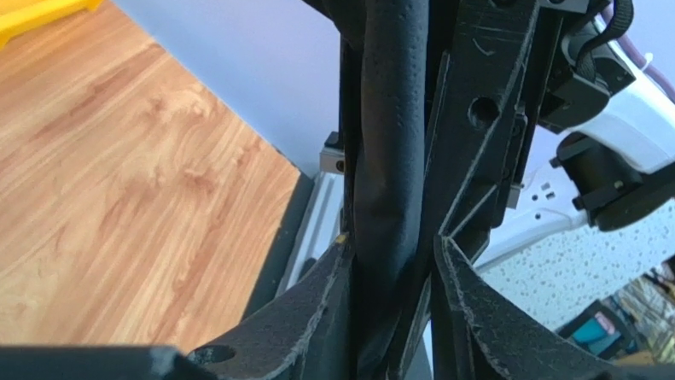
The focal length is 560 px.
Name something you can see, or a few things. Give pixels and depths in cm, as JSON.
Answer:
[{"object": "dotted black napkin", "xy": [387, 59], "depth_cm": 10.3}]

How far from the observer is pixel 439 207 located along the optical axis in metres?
0.153

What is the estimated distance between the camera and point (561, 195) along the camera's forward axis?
1.634 feet

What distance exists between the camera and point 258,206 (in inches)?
28.07

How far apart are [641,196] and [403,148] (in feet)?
1.386

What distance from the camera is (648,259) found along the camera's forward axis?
250.7 centimetres

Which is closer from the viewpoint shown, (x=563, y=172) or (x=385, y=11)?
(x=385, y=11)

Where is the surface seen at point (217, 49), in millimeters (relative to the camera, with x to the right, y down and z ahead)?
(-162, -193, 777)

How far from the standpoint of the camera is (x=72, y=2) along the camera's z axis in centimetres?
57.6

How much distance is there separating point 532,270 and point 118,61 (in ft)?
7.694

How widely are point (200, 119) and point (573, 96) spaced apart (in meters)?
0.539

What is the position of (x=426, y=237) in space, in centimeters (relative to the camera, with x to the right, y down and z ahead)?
(2.4, 1.3, 14.9)

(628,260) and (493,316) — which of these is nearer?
(493,316)

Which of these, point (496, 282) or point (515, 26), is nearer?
point (515, 26)

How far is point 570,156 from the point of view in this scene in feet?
1.632

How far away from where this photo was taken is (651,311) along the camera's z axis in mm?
3699

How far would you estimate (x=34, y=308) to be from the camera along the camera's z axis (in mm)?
453

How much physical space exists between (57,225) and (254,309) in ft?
0.696
